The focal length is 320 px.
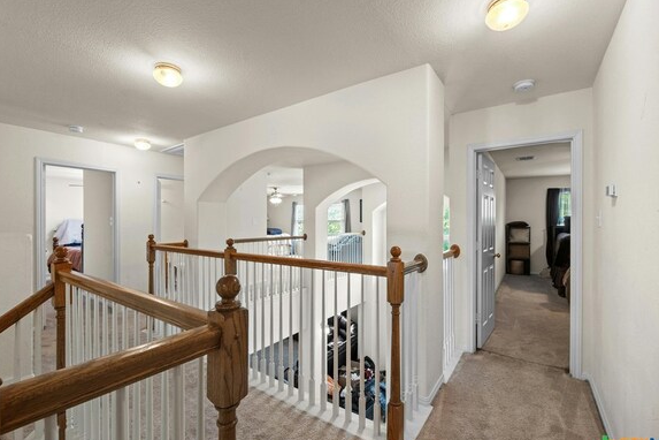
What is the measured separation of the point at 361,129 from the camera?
2.49 meters

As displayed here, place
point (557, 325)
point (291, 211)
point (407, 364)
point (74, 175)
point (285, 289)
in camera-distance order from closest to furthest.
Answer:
point (407, 364)
point (557, 325)
point (285, 289)
point (74, 175)
point (291, 211)

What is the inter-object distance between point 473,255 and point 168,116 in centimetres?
339

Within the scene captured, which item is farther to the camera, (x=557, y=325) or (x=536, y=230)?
(x=536, y=230)

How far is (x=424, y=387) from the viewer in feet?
7.11

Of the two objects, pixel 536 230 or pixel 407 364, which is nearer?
pixel 407 364

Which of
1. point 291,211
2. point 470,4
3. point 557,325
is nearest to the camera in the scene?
point 470,4

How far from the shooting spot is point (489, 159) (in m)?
3.53

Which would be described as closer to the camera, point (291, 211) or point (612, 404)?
point (612, 404)

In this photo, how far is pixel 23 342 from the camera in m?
2.52

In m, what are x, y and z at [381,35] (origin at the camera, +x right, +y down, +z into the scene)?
(0.30, -1.07, 1.87)

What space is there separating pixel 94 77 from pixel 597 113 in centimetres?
378

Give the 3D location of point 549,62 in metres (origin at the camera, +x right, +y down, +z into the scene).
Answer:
(1.49, -1.06, 2.17)

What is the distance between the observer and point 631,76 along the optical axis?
152cm

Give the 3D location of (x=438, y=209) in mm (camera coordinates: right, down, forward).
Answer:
(800, -79, 2331)

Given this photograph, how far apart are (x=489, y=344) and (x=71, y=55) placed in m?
4.21

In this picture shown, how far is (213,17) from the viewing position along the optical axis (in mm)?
1729

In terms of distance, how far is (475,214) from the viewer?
3067 millimetres

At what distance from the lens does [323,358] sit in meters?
2.07

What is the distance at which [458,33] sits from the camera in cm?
184

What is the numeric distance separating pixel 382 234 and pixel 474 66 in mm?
5044

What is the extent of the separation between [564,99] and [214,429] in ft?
11.7

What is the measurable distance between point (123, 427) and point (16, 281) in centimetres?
267
